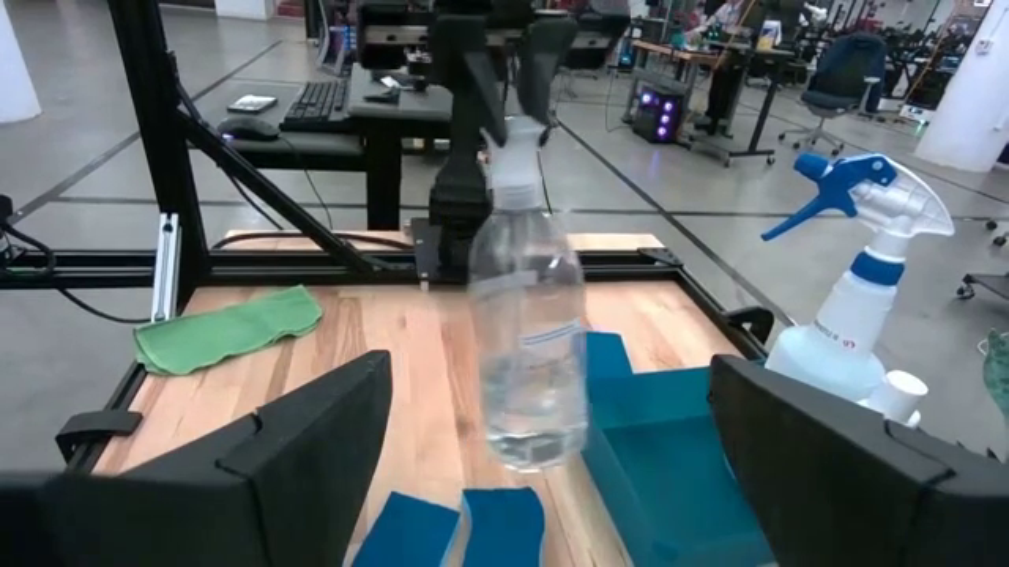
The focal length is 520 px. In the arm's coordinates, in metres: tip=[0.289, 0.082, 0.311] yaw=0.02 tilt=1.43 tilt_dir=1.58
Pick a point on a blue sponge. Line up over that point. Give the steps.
Blue sponge: at (502, 509)
Spot straight below the gripper: below the picture
Offset right in the picture ~ 0.013 m
Offset up in the picture ~ 0.207 m
Picture right, in the arm's axes = (cos(yaw), sin(yaw)) = (cos(0.02), sin(0.02)) = (1.000, 0.020)
Picture up, in the arm's axes = (-sin(yaw), cos(yaw)) = (-0.020, 1.000)
Move = offset right * picture right + offset up * picture up = 0.013 * (1.000, 0.020) + 0.207 * (-0.020, 1.000) = (0.009, 0.207) m
Goal = tip + move = (0.289, 0.082) + (0.009, 0.207) = (0.298, 0.289) m
Length of the move = sqrt(0.009**2 + 0.207**2) = 0.207 m
Lined up before moving (within 0.02 m)? 0.207 >= 0.02, so no
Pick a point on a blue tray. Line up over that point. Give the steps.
Blue tray: at (681, 514)
Spot straight below the gripper: below the picture
Offset right in the picture ~ 0.179 m
Offset up in the picture ~ 0.221 m
Picture right, in the arm's axes = (cos(yaw), sin(yaw)) = (cos(0.02), sin(0.02)) = (1.000, 0.020)
Picture up, in the arm's axes = (-sin(yaw), cos(yaw)) = (-0.020, 1.000)
Move = offset right * picture right + offset up * picture up = 0.179 * (1.000, 0.020) + 0.221 * (-0.020, 1.000) = (0.175, 0.225) m
Goal = tip + move = (0.289, 0.082) + (0.175, 0.225) = (0.464, 0.307) m
Length of the move = sqrt(0.175**2 + 0.225**2) = 0.285 m
Lined up before moving (within 0.02 m)? 0.285 >= 0.02, so no
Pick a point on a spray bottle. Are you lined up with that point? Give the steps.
Spray bottle: at (871, 188)
Spot straight below the gripper: below the picture
Offset right in the picture ~ 0.262 m
Offset up in the picture ~ 0.277 m
Picture right, in the arm's axes = (cos(yaw), sin(yaw)) = (cos(0.02), sin(0.02)) = (1.000, 0.020)
Picture up, in the arm's axes = (-sin(yaw), cos(yaw)) = (-0.020, 1.000)
Move = offset right * picture right + offset up * picture up = 0.262 * (1.000, 0.020) + 0.277 * (-0.020, 1.000) = (0.256, 0.282) m
Goal = tip + move = (0.289, 0.082) + (0.256, 0.282) = (0.545, 0.364) m
Length of the move = sqrt(0.256**2 + 0.282**2) = 0.381 m
Lined up (within 0.02 m)? 0.381 >= 0.02, so no
